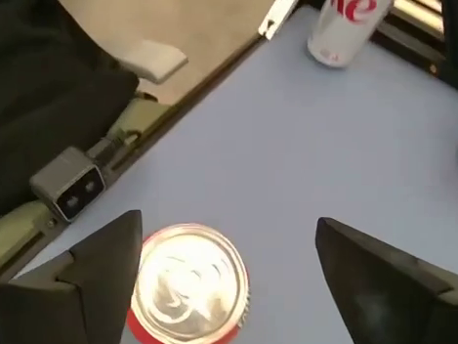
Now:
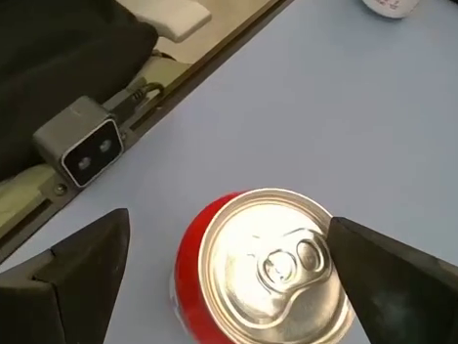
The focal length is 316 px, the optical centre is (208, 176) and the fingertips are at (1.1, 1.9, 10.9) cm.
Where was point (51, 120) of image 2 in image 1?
[44, 168]
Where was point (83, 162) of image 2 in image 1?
[71, 200]
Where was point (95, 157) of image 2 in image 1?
[81, 196]
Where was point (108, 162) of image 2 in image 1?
[92, 199]
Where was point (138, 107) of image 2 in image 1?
[117, 152]
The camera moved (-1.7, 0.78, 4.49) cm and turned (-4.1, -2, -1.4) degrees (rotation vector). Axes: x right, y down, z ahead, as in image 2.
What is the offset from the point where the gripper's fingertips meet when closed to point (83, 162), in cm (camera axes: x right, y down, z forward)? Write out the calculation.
In image 1: (71, 200)
Lens distortion: small
With the camera's turn undone = (71, 200) rotated by (4.1, 2, 1.4) degrees = (84, 174)
Parallax in y = 174 - 162 = 12 px
Pixels from centre = 174 - 176 = -2 px
Depth = (focal length * move down - pixels from centre * move ahead) / parallax = (316 * 0.78 - (-2) * 4.49) / 12 = (246.48 - (-8.98)) / 12 = 255.46 / 12 = 21.3 cm
Right of the camera = (x - centre x) * depth / focal length = (83 - 208) * 21.3 / 316 = -8.4 cm
Down from the camera = (y - centre y) * depth / focal length = (162 - 176) * 21.3 / 316 = -0.9 cm
From the fingertips = (right, down, depth) - fingertips = (-8.4, -0.9, 21.3) - (1.1, 1.9, 10.9) = (-9.5, -2.8, 10.4) cm
Between the fingers? no
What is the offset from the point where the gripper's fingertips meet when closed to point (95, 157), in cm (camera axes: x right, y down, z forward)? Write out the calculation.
In image 1: (81, 196)
Lens distortion: small
With the camera's turn undone = (81, 196) rotated by (4.1, 2, 1.4) degrees = (94, 170)
Parallax in y = 170 - 157 = 13 px
Pixels from centre = 170 - 176 = -6 px
Depth = (focal length * move down - pixels from centre * move ahead) / parallax = (316 * 0.78 - (-6) * 4.49) / 13 = (246.48 - (-26.94)) / 13 = 273.42 / 13 = 21.0 cm
Right of the camera = (x - centre x) * depth / focal length = (95 - 208) * 21.0 / 316 = -7.5 cm
Down from the camera = (y - centre y) * depth / focal length = (157 - 176) * 21.0 / 316 = -1.3 cm
From the fingertips = (right, down, depth) - fingertips = (-7.5, -1.3, 21.0) - (1.1, 1.9, 10.9) = (-8.6, -3.2, 10.1) cm
Between the fingers? no
